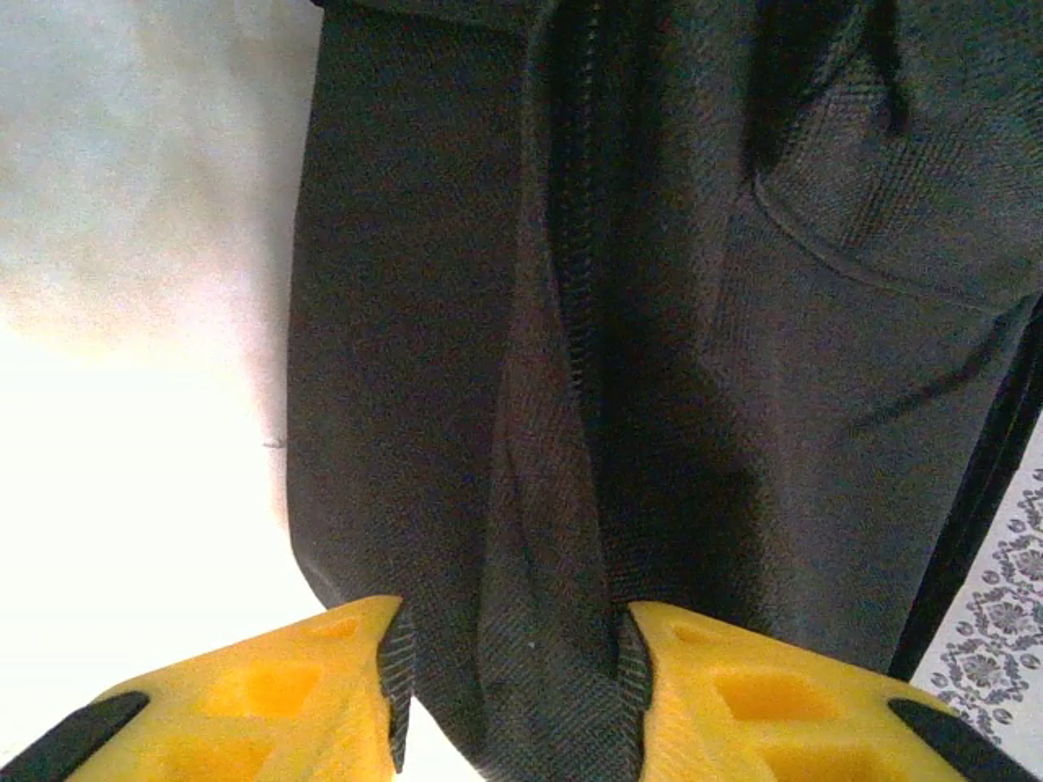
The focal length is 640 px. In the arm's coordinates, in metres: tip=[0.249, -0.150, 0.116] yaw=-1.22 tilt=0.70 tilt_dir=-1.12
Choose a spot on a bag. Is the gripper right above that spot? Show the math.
Bag: pixel (722, 447)
Where the gripper would land: (331, 472)
Gap right in the image: about 0.036 m
Gap up in the image: about 0.021 m
Image right, in the arm's axes = (cos(yaw), sin(yaw)) = (cos(-1.22), sin(-1.22)) = (0.344, -0.939)
Image up, in the arm's axes = (-sin(yaw), cos(yaw)) = (0.939, 0.344)
Move = gap right * image right + gap up * image up = 0.036 * (0.344, -0.939) + 0.021 * (0.939, 0.344) = (0.032, -0.027) m
Target = tip + move = (0.249, -0.150) + (0.032, -0.027) = (0.281, -0.177) m
Distance to move = sqrt(0.032^2 + (-0.027)^2) = 0.042 m
Lined up (within 0.02 m)? 0.042 >= 0.02, so no
